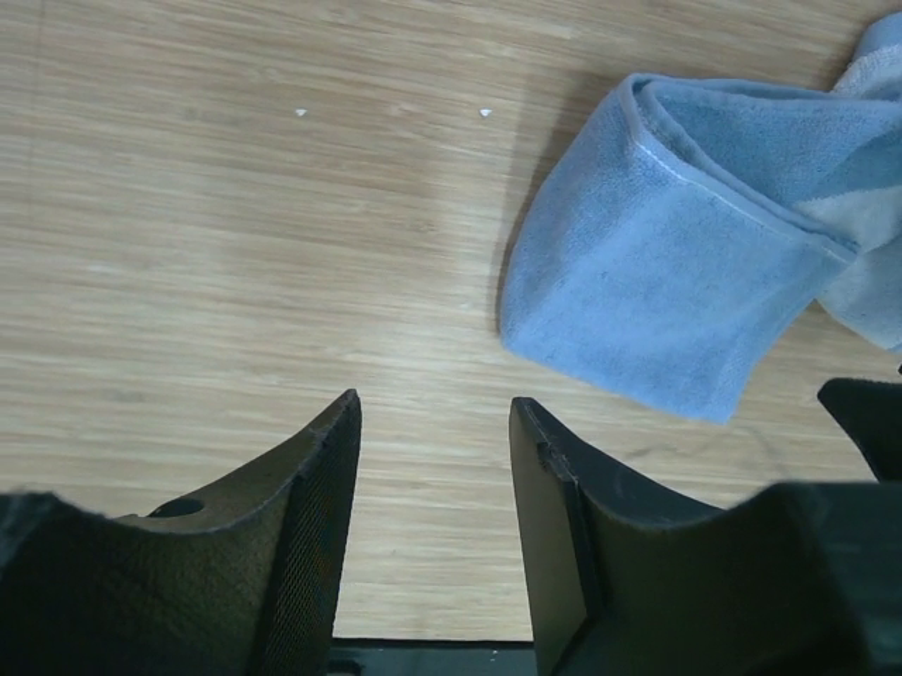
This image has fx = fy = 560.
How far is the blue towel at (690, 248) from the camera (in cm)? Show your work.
Physical size ~ 15.7 cm
Opposite edges: (632, 397), (756, 84)
Apparent size = sqrt((756 - 632)**2 + (397 - 84)**2) = 337 px
Depth = focal length * physical size / apparent size = 560 * 15.7 / 337 = 26.1 cm
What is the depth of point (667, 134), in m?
0.21
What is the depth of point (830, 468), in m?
0.35
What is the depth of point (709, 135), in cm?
23.3
